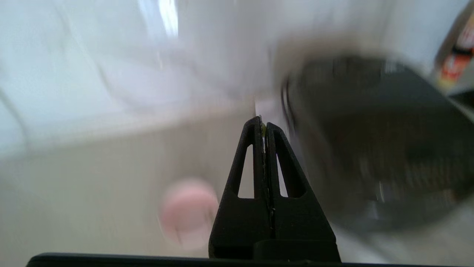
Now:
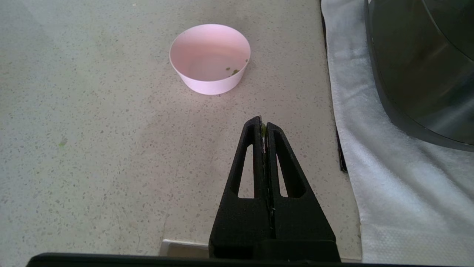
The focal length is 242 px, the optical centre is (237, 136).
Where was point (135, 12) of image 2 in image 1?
[129, 190]
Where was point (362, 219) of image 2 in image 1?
out of view
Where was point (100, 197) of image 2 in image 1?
out of view
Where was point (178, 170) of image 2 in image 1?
out of view
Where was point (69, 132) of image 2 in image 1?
out of view
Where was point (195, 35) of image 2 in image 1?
[181, 201]
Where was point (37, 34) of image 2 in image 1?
[54, 235]
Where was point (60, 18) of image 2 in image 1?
[70, 214]
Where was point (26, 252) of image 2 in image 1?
out of view
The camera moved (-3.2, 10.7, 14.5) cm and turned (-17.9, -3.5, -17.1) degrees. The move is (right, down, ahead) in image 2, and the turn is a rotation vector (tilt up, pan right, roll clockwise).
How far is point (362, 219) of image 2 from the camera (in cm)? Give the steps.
Match in image 1: out of view, so can't triangulate
Depth ≈ 28.0 cm
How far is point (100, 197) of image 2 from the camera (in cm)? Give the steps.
Match in image 1: out of view, so can't triangulate
Depth ≈ 29.4 cm
